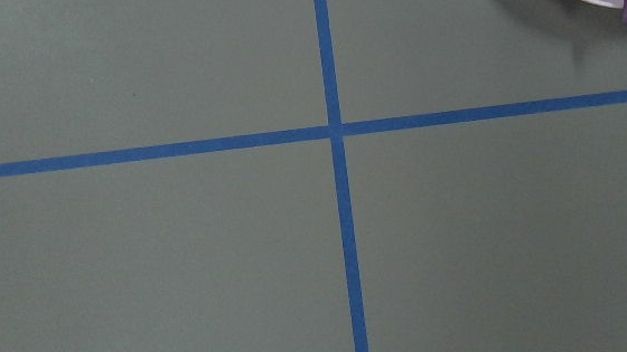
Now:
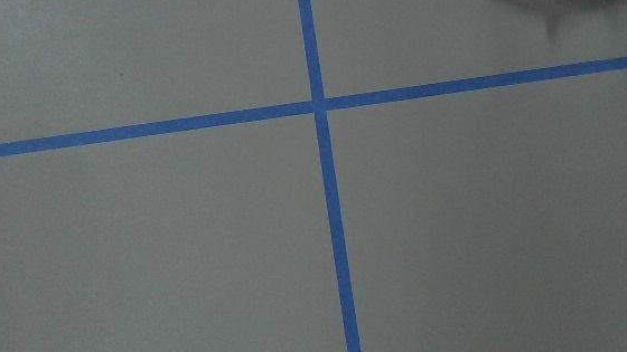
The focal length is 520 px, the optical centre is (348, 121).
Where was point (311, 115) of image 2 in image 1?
[328, 140]
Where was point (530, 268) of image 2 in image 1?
[547, 304]
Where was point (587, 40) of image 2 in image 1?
[614, 70]
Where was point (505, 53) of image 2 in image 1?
[529, 81]
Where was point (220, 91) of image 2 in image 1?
[234, 114]
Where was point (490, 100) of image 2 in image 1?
[512, 130]
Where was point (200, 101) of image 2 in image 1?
[214, 124]
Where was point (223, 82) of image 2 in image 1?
[238, 104]
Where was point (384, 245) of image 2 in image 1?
[399, 277]
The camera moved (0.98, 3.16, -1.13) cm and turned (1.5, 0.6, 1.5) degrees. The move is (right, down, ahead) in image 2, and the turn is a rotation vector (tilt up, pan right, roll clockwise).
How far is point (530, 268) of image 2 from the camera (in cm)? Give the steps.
Match in image 1: (547, 304)
Lens distortion: small
Without the rotation = (547, 304) rotated by (-1.5, -0.6, -1.5) degrees = (548, 313)
Disparity in y = 313 - 268 = 45 px
Pixels from centre = 313 - 121 = 192 px
Depth = (focal length * move down - pixels from centre * move ahead) / disparity = (520 * 3.16 - 192 * (-1.13)) / 45 = (1643.2 - (-216.96)) / 45 = 1860.16 / 45 = 41.3 cm
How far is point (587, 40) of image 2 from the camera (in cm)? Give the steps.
Match in image 1: (614, 70)
Lens distortion: small
Without the rotation = (614, 70) rotated by (-1.5, -0.6, -1.5) degrees = (605, 77)
Disparity in y = 77 - 40 = 37 px
Pixels from centre = 77 - 121 = -44 px
Depth = (focal length * move down - pixels from centre * move ahead) / disparity = (520 * 3.16 - (-44) * (-1.13)) / 37 = (1643.2 - 49.72) / 37 = 1593.48 / 37 = 43.1 cm
